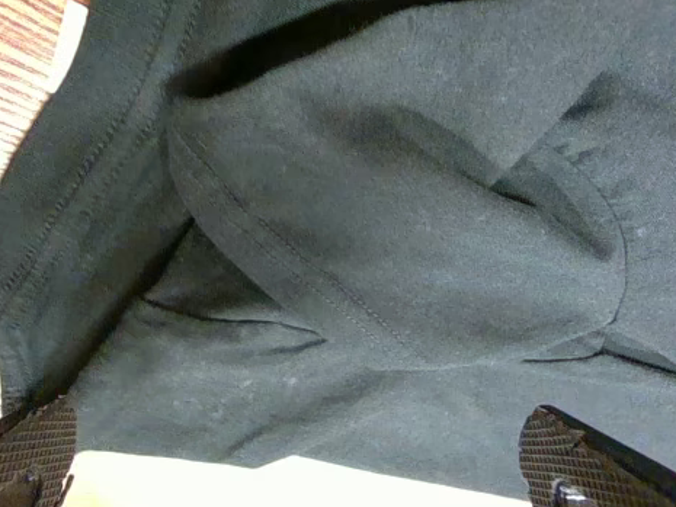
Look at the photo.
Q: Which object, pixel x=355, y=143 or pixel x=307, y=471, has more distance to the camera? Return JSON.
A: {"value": "pixel x=307, y=471"}
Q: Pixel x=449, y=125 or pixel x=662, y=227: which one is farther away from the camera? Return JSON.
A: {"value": "pixel x=662, y=227"}
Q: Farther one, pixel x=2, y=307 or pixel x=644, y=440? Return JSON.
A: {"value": "pixel x=644, y=440"}
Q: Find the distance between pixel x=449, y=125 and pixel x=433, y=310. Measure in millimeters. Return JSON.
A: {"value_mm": 73}
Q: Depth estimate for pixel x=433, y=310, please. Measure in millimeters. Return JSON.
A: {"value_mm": 193}
